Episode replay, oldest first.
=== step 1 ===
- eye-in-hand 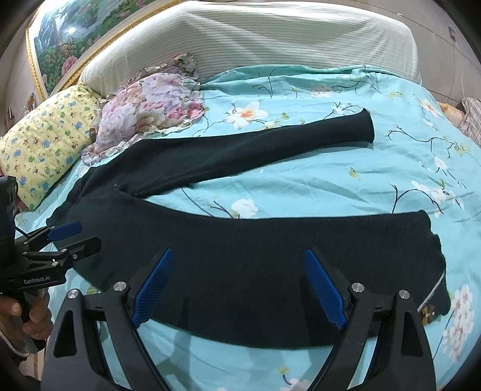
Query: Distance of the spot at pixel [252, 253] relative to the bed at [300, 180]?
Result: 100mm
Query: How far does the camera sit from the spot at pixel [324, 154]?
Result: 232mm
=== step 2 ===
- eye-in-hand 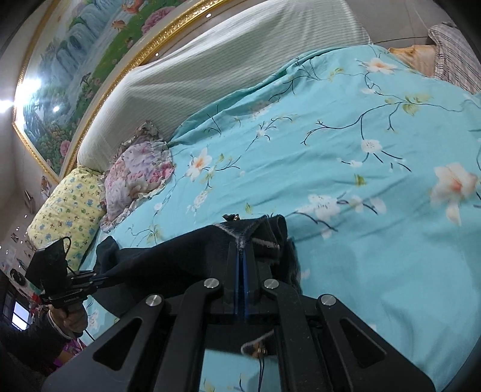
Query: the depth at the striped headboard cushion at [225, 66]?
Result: 488mm
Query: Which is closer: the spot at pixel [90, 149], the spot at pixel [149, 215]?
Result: the spot at pixel [149, 215]
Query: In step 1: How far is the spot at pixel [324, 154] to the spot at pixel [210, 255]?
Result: 196mm
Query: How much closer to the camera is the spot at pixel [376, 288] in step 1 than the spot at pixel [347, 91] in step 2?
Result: 179mm
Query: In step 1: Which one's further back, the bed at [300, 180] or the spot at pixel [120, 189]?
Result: the spot at pixel [120, 189]
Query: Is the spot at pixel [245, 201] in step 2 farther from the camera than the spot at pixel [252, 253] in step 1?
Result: yes
